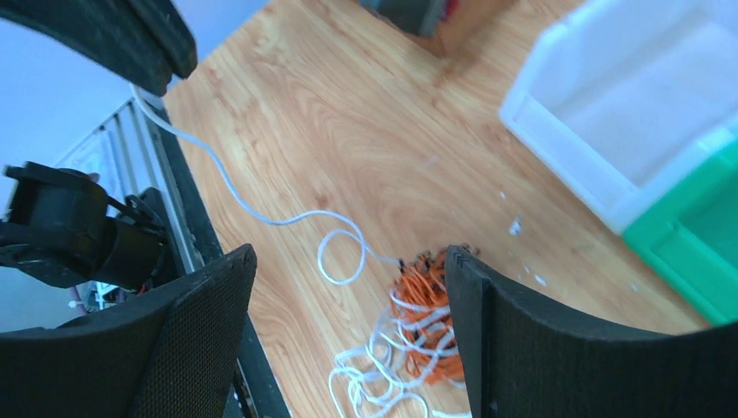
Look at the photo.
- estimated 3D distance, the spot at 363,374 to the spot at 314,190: 17.4 cm
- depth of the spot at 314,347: 30.4 cm
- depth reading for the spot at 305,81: 43.8 cm
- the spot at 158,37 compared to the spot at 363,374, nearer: the spot at 158,37
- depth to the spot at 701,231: 23.0 cm
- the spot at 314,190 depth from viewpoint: 36.8 cm
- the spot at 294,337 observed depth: 31.5 cm
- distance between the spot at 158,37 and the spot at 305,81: 37.1 cm
